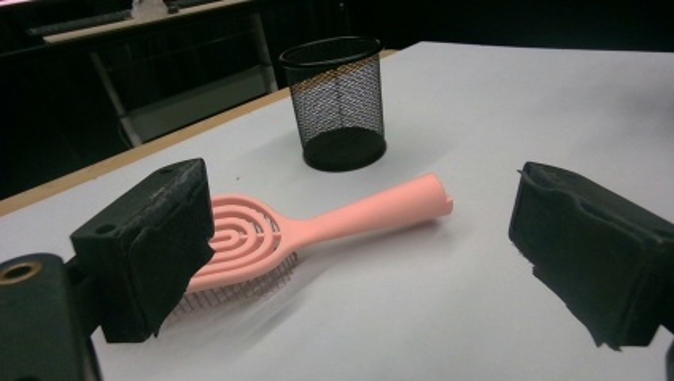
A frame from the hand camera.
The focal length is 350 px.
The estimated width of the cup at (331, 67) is 7.5 cm.
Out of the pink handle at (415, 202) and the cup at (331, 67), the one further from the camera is the cup.
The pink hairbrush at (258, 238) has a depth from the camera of 20.7 cm.
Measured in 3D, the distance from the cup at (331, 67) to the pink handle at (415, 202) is 12.3 cm.
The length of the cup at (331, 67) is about 12.8 cm.
